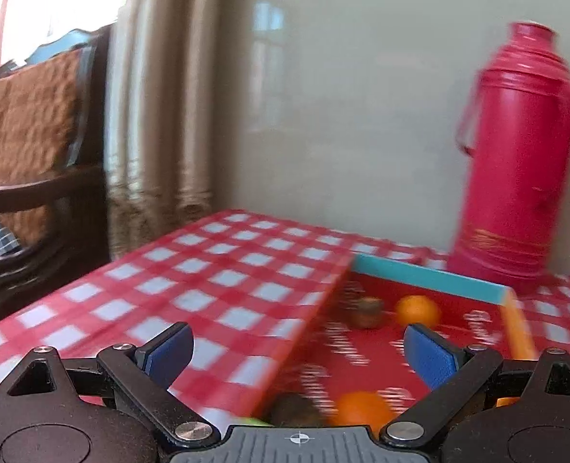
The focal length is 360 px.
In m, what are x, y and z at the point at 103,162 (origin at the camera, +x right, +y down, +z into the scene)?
(-0.378, -0.145, 0.673)

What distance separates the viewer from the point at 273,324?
0.32 m

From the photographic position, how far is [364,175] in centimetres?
58.6

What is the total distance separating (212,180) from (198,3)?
353mm

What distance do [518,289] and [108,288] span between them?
0.49 meters

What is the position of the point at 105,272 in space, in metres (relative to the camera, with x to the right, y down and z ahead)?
(-0.210, 0.046, 0.384)

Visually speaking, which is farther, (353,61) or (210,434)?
(353,61)

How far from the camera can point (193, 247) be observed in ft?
1.56

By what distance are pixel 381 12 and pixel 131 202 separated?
0.54m

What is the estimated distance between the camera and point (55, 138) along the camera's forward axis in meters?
0.65

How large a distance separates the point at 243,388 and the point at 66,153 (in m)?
0.66

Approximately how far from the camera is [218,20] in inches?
24.36

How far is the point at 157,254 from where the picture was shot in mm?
444

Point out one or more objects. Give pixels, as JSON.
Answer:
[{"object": "wooden chair", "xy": [6, 177]}]

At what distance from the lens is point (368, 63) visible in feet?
1.75

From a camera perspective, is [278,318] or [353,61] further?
[353,61]

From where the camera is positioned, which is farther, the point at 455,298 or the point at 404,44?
the point at 404,44

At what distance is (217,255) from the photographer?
45.9 cm
